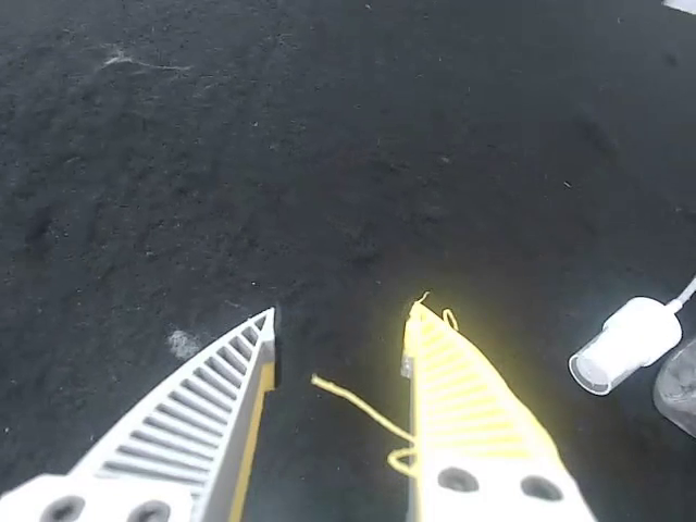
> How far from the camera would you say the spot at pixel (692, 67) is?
Approx. 12.6 inches.
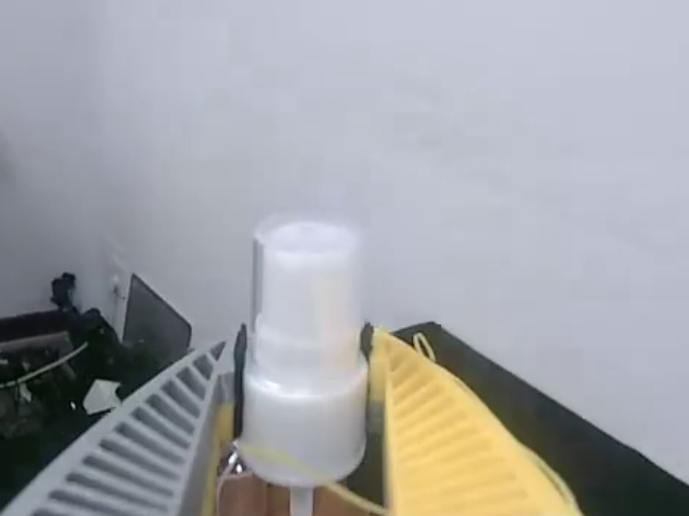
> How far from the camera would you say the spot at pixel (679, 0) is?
Approx. 23.2 inches.
